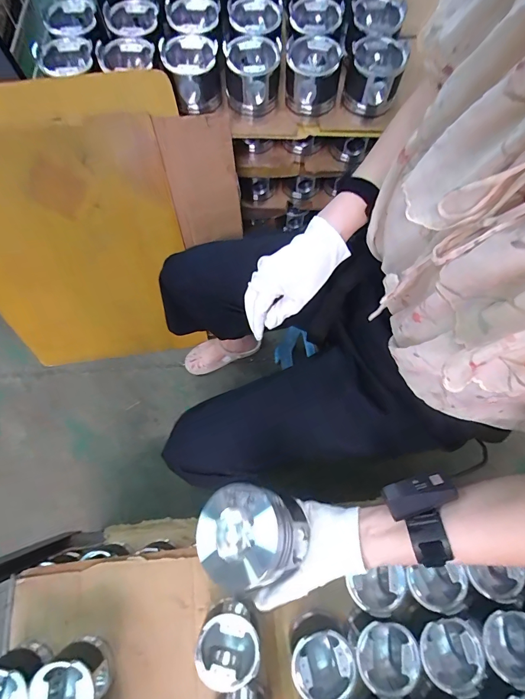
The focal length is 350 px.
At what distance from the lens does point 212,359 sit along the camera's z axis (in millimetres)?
1084

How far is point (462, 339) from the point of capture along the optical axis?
253 millimetres

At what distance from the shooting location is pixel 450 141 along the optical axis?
231mm

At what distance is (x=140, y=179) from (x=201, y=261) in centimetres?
27.9

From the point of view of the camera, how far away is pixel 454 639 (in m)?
0.581

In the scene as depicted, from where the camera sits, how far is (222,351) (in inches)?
42.52

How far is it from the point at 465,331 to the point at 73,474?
3.634ft

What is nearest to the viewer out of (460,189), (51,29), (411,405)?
(460,189)

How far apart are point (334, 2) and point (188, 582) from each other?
1.137 meters

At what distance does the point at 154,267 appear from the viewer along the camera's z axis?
941 mm

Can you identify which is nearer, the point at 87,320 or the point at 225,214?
the point at 225,214

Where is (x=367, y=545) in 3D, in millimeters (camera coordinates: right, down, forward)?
(116, 218, 390)

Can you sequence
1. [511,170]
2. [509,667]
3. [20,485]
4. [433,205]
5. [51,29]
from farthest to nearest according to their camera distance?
[20,485]
[51,29]
[509,667]
[433,205]
[511,170]

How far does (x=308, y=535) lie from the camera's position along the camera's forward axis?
0.413 metres

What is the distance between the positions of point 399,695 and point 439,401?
0.493m

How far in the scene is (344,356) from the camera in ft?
1.743

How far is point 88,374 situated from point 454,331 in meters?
1.091

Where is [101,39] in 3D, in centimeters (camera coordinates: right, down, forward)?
(-28.1, -54.1, 61.4)

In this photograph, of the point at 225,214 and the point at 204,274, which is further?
the point at 225,214

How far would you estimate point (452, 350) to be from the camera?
0.267 meters

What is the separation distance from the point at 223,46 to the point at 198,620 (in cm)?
102.3

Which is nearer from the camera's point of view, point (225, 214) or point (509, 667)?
point (509, 667)

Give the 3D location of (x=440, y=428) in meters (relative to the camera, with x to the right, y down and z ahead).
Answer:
(0.243, 0.108, 0.480)
